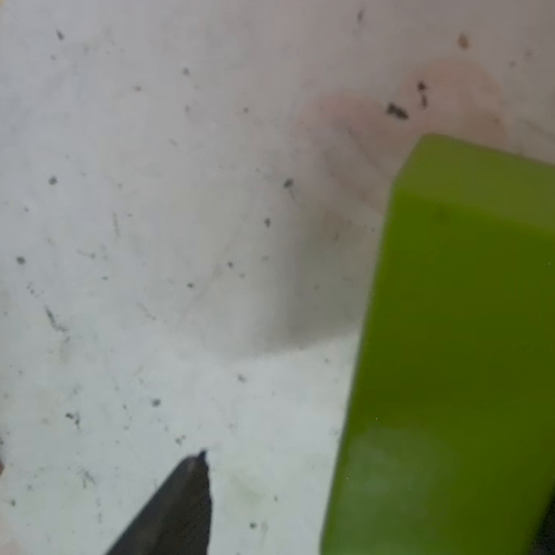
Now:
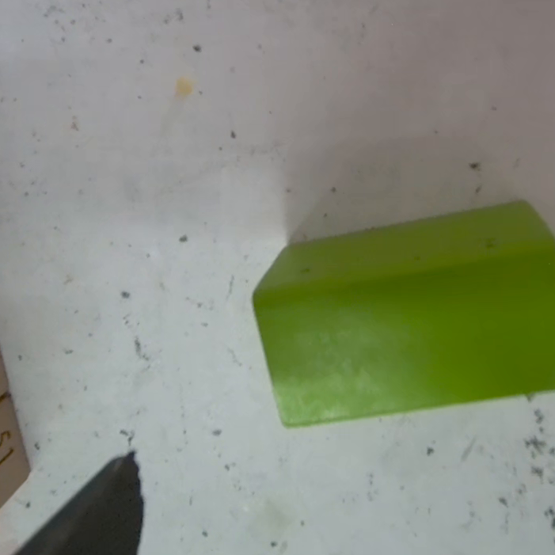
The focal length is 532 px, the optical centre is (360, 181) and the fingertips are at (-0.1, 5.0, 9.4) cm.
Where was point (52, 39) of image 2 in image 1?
out of view
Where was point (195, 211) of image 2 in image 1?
[53, 144]
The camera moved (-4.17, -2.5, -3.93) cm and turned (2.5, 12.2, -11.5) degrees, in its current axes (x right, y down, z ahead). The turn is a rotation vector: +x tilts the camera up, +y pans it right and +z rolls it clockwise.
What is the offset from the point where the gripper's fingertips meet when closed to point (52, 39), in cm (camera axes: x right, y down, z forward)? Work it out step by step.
In image 1: out of view, so can't triangulate
Depth by eye ≈ 13.0 cm
Right of the camera ≈ -7.5 cm
Down from the camera ≈ -3.3 cm
From the fingertips = (right, down, depth) - fingertips = (-7.5, -3.3, 13.0) - (-0.1, 5.0, 9.4) = (-7.4, -8.3, 3.6) cm
Is that point where the fingertips would close? no
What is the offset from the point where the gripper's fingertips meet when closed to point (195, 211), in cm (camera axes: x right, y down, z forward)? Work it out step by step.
In image 1: (53, 144)
Lens distortion: small
With the camera's turn undone = (53, 144) rotated by (-2.5, -12.2, 11.5) degrees = (-105, 80)
Parallax in x = -105 - 195 = -300 px
Pixels from centre = -105 - 360 = -465 px
Depth = (focal length · move right - pixels from centre · move ahead) / parallax = (532 · (-4.17) - (-465) · (-3.93)) / (-300) = (-2218.44 - 1827.45) / (-300) = -4045.89 / (-300) = 13.5 cm
Right of the camera = (x - centre x) · depth / focal length = (195 - 360) · 13.5 / 532 = -4.2 cm
Down from the camera = (y - centre y) · depth / focal length = (211 - 181) · 13.5 / 532 = 0.8 cm
From the fingertips = (right, down, depth) - fingertips = (-4.2, 0.8, 13.5) - (-0.1, 5.0, 9.4) = (-4.1, -4.2, 4.1) cm
Is that point where the fingertips would close? no
